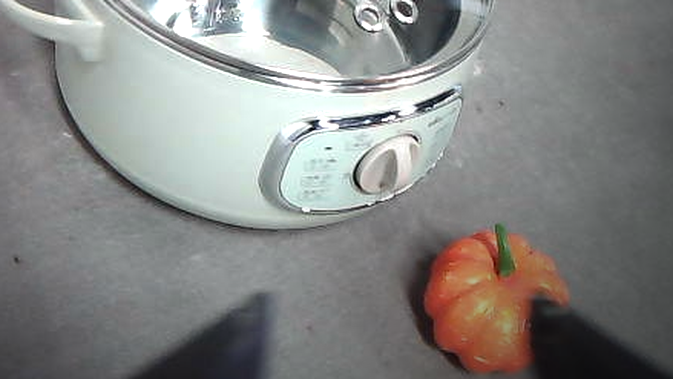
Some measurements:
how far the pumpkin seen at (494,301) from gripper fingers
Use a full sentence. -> From the end effector fingertips to the pumpkin seen at (494,301) it is 25.9 cm.
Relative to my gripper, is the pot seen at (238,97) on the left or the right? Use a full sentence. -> Measured against the claw, the pot seen at (238,97) lies left.
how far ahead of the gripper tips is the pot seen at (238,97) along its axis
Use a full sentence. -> For the fingertips to be even with the pot seen at (238,97), the arm must advance 20.0 cm.
